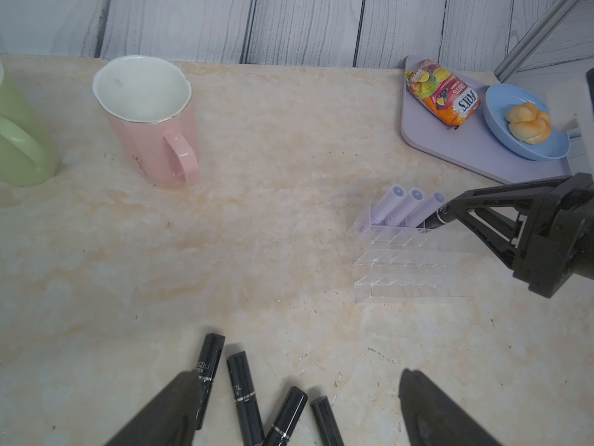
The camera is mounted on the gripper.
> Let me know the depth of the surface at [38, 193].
Roughly 26.9 cm.
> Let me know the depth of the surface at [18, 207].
Roughly 25.8 cm.
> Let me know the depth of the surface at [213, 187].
Roughly 32.6 cm.
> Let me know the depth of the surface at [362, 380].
Roughly 26.8 cm.
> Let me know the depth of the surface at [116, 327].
Roughly 23.5 cm.
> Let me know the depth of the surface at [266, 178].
Roughly 35.2 cm.
